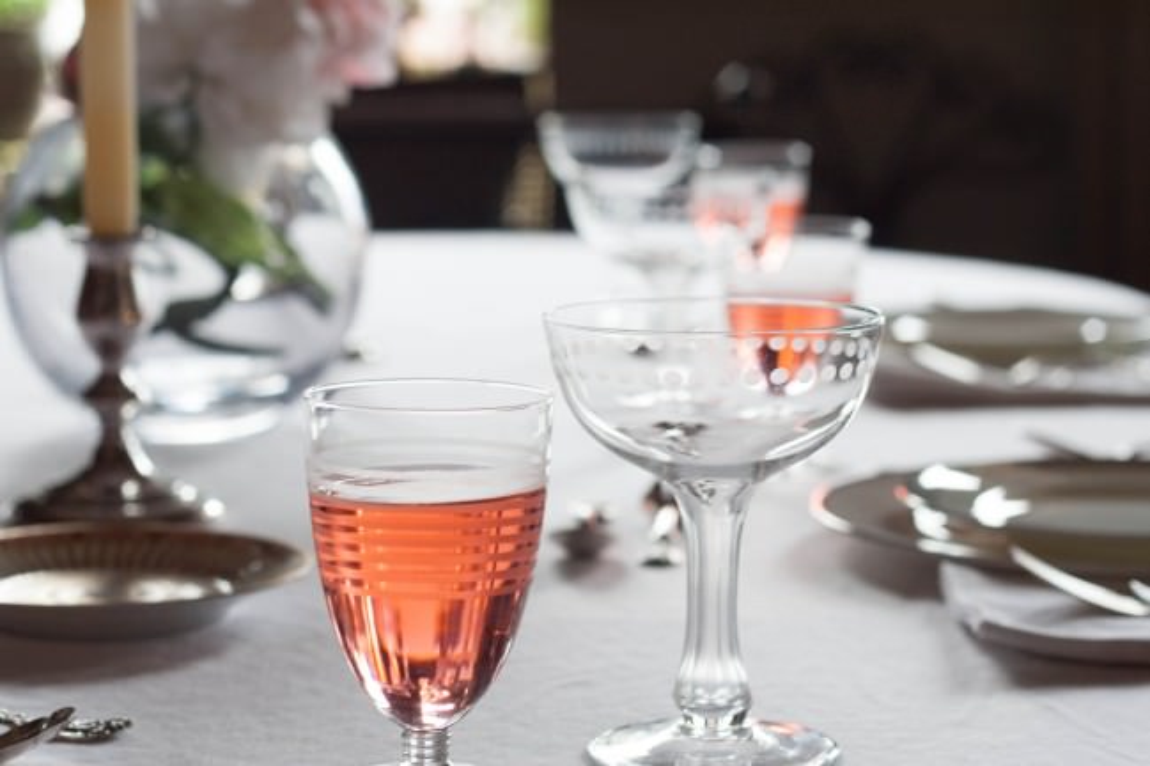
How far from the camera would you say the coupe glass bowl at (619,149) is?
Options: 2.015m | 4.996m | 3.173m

2.015m

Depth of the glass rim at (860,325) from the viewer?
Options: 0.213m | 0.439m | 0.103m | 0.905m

0.905m

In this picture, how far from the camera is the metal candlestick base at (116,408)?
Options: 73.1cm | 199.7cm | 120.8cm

120.8cm

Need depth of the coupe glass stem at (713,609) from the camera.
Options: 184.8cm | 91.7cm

91.7cm

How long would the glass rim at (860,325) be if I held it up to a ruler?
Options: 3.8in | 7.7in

3.8in

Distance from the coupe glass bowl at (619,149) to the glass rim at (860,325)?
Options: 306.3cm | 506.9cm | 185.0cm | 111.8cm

111.8cm

